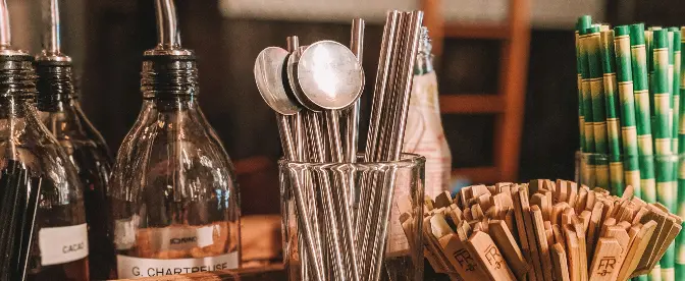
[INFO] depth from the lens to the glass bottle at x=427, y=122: 24 inches
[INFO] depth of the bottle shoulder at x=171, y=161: 21 inches
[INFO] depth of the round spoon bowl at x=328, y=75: 18 inches
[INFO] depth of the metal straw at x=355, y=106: 18 inches
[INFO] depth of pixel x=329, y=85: 18 inches
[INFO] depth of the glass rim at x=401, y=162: 18 inches
